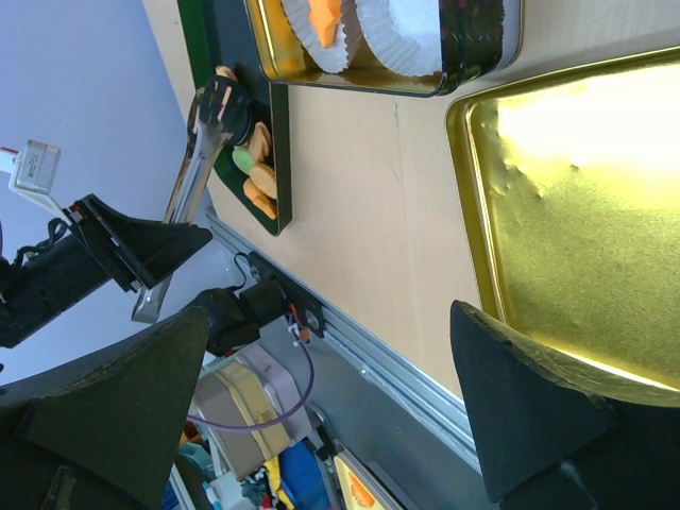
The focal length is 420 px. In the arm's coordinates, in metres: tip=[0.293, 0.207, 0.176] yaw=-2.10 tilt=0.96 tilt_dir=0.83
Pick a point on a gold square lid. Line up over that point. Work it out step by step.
Gold square lid: pixel (595, 213)
Spot straight below the gripper: (564, 184)
Gap right in the image ≈ 0.019 m
Gap up in the image ≈ -0.007 m
Image right, in the arm's axes = (cos(yaw), sin(yaw)) = (cos(-2.10), sin(-2.10)) = (-0.505, -0.863)
Image up, in the arm's axes = (-sin(yaw), cos(yaw)) = (0.863, -0.505)
Move = gap right × image right + gap up × image up = 0.019 × (-0.505, -0.863) + (-0.007) × (0.863, -0.505) = (-0.016, -0.013) m
Target = tip + move = (0.293, 0.207) + (-0.016, -0.013) = (0.277, 0.194) m
Length of the move = √((-0.016)² + (-0.013)²) = 0.021 m
Already lined up (within 0.02 m)? 0.021 ≥ 0.02, so no
